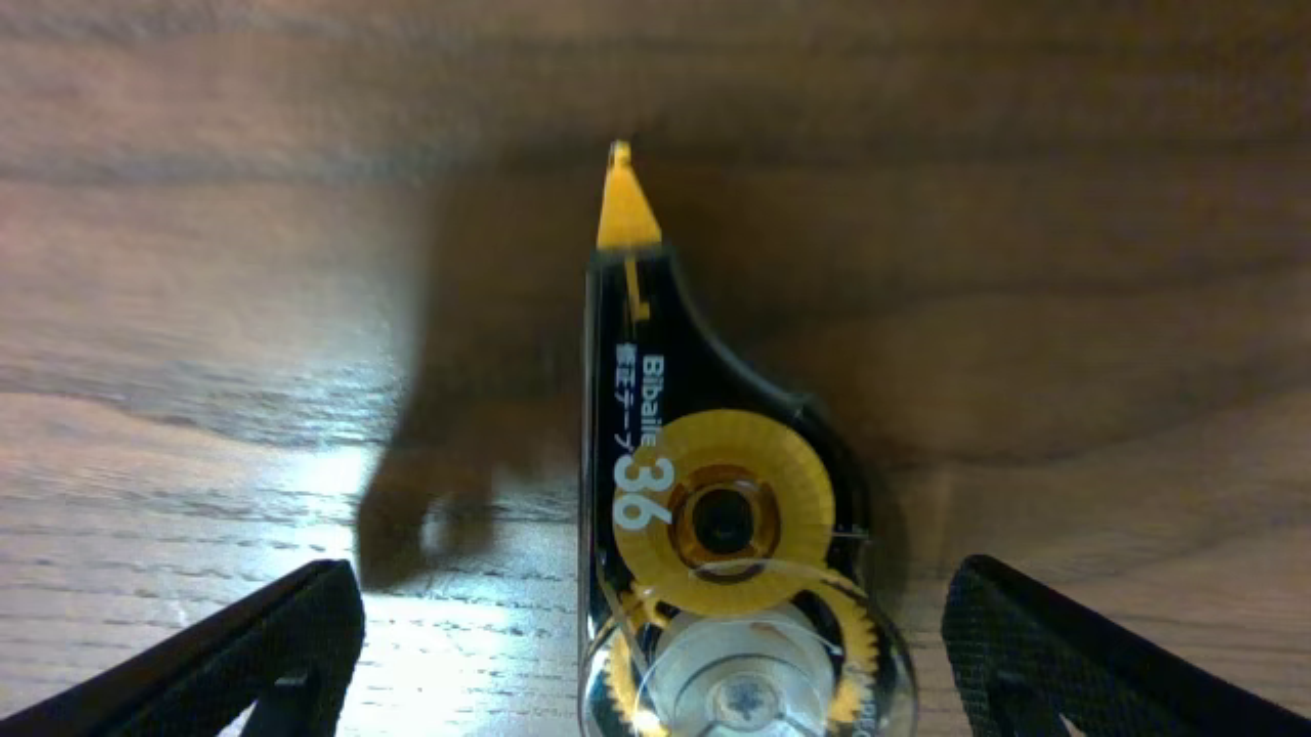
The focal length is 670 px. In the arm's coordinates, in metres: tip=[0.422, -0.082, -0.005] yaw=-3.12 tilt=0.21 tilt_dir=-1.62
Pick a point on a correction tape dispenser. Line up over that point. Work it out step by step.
Correction tape dispenser: pixel (705, 482)
Where the gripper would land: (647, 609)
Offset right in the image ~ 0.007 m
Offset up in the image ~ 0.023 m
Image right, in the arm's axes = (cos(yaw), sin(yaw)) = (cos(-3.12), sin(-3.12)) = (-1.000, -0.022)
Image up, in the arm's axes = (-sin(yaw), cos(yaw)) = (0.022, -1.000)
Move = offset right * image right + offset up * image up = 0.007 * (-1.000, -0.022) + 0.023 * (0.022, -1.000) = (-0.006, -0.023) m
Goal = tip + move = (0.422, -0.082) + (-0.006, -0.023) = (0.416, -0.105) m
Distance to move = sqrt((-0.006)**2 + (-0.023)**2) = 0.024 m
Lined up to begin with (within 0.02 m)? 0.024 >= 0.02, so no
